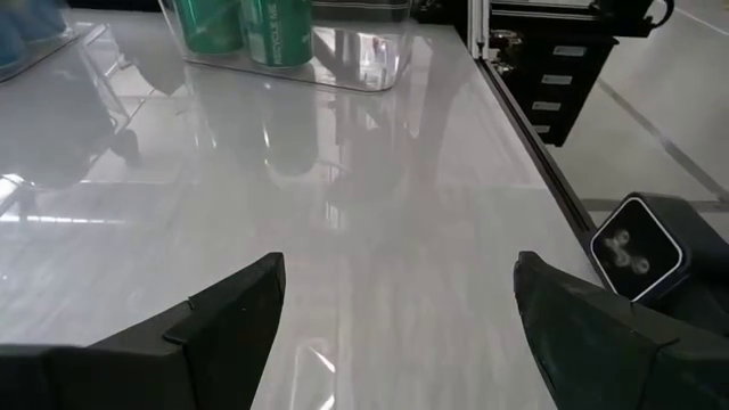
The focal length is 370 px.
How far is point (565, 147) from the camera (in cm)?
184.3
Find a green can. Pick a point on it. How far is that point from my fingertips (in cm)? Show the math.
Where the fingertips would meet: pixel (401, 273), depth ≈ 11.0 cm
Green can: pixel (277, 18), depth ≈ 34.3 cm
Forward = object depth − fingertip depth = 34.3 − 11.0 = 23.3 cm
Right of the fingertips ≈ -9.4 cm
Down from the fingertips ≈ -19.7 cm
Distance = √(forward² + right² + down²) = √(23.3² + (-9.4)² + (-19.7)²) = 31.9 cm
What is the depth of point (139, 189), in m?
0.245
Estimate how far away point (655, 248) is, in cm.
17.1
